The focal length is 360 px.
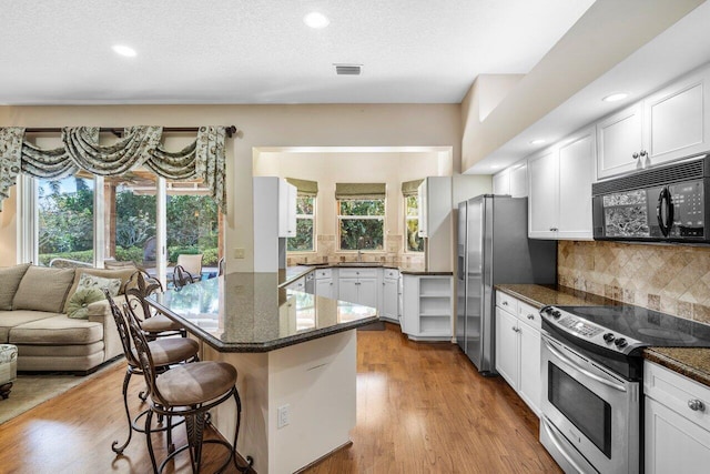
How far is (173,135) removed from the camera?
439cm

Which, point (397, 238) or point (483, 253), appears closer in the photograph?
point (483, 253)

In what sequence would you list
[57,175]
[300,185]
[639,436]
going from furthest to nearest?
[300,185]
[57,175]
[639,436]

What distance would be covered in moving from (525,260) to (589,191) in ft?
3.34

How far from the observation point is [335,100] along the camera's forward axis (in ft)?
14.0

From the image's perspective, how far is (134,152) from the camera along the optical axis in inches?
168

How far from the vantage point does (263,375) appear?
6.09 feet

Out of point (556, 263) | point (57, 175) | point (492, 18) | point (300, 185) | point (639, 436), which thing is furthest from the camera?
point (300, 185)

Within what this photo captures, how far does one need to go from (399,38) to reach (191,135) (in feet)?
9.14

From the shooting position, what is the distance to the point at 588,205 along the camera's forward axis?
8.05 feet

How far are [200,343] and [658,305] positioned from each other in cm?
300

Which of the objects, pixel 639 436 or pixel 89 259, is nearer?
pixel 639 436

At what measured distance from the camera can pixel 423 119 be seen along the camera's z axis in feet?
14.4

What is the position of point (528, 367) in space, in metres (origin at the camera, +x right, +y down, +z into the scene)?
(1.28, 0.96, 2.67)

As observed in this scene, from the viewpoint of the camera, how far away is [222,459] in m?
2.14

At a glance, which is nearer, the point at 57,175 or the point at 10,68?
the point at 10,68

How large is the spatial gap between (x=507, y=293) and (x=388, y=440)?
59.6 inches

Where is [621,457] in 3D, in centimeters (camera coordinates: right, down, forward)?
(116, 96, 158)

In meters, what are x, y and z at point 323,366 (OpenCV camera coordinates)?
(-0.18, 0.74, 2.08)

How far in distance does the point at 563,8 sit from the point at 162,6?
8.91 feet

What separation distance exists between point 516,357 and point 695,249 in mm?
1382

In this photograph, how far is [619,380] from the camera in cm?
160

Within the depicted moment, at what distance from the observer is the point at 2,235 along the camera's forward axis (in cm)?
457
